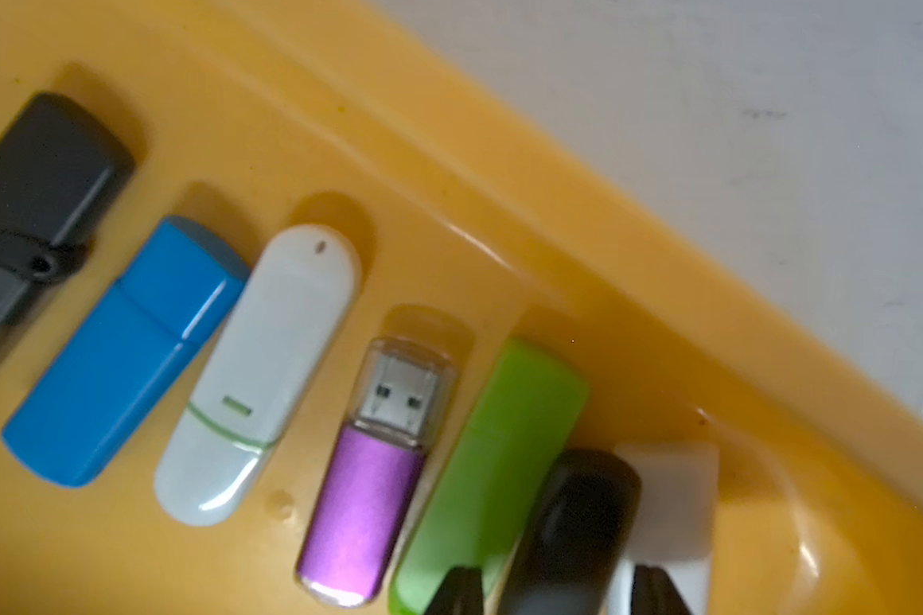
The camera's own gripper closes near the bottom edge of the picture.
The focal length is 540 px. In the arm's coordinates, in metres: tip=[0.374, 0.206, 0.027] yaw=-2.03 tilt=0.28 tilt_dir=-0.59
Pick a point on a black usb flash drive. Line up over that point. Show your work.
Black usb flash drive: at (564, 536)
Where the gripper would land: (541, 572)
Gap right in the picture ≈ 0.004 m
Gap up in the picture ≈ 0.008 m
Picture right, in the arm's axes = (cos(yaw), sin(yaw)) = (cos(-2.03), sin(-2.03)) = (-0.443, -0.896)
Picture up, in the arm's axes = (-sin(yaw), cos(yaw)) = (0.896, -0.443)
Move = gap right × picture right + gap up × picture up = 0.004 × (-0.443, -0.896) + 0.008 × (0.896, -0.443) = (0.005, -0.007) m
New position = tip + move = (0.374, 0.206) + (0.005, -0.007) = (0.379, 0.199) m
Distance to move = √(0.005² + (-0.007)²) = 0.009 m
Lined up to begin with (within 0.02 m)? 0.009 < 0.02, so yes
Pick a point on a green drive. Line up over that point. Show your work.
Green drive: at (504, 437)
Where the gripper would land: (541, 572)
Gap right in the picture ≈ -0.007 m
Gap up in the picture ≈ 0.023 m
Picture right, in the arm's axes = (cos(yaw), sin(yaw)) = (cos(-2.03), sin(-2.03)) = (-0.443, -0.896)
Picture up, in the arm's axes = (-sin(yaw), cos(yaw)) = (0.896, -0.443)
Move = gap right × picture right + gap up × picture up = -0.007 × (-0.443, -0.896) + 0.023 × (0.896, -0.443) = (0.024, -0.004) m
New position = tip + move = (0.374, 0.206) + (0.024, -0.004) = (0.398, 0.202) m
Distance to move = √(0.024² + (-0.004)²) = 0.024 m
Lined up to begin with (within 0.02 m)? 0.024 ≥ 0.02, so no
